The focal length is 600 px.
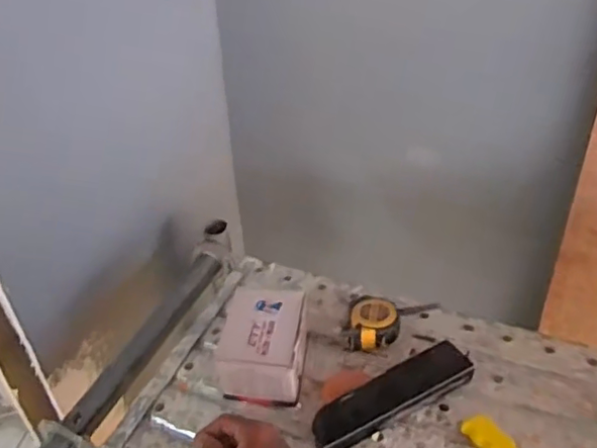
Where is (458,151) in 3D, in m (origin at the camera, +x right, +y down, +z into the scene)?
(0.263, -0.123, 1.020)

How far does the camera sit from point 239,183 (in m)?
1.222

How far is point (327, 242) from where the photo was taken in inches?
46.03

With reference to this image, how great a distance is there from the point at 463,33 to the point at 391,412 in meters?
0.603

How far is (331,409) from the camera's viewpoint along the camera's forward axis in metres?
0.704

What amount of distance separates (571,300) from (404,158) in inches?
13.95

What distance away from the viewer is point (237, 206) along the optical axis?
1.250 meters

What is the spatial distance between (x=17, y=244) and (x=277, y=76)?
0.556 metres

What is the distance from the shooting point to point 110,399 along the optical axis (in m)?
0.792

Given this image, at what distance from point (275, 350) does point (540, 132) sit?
56.8cm

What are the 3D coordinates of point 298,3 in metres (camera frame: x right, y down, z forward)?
(-0.004, -0.373, 1.005)

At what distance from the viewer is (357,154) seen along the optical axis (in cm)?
108.8

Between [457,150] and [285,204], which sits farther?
[285,204]

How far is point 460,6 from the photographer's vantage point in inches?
37.61

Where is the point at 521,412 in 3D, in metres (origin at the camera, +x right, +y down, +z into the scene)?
(0.259, 0.220, 0.725)

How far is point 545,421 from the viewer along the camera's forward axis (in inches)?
27.80

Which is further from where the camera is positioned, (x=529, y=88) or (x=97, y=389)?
(x=529, y=88)

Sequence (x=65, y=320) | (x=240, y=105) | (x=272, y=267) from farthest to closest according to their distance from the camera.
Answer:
(x=240, y=105), (x=272, y=267), (x=65, y=320)

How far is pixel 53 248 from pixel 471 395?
0.584 metres

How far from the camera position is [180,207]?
108.8 cm

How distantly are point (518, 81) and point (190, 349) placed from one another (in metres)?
0.646

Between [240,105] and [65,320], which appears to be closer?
[65,320]

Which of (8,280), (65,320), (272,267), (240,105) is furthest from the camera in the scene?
(240,105)
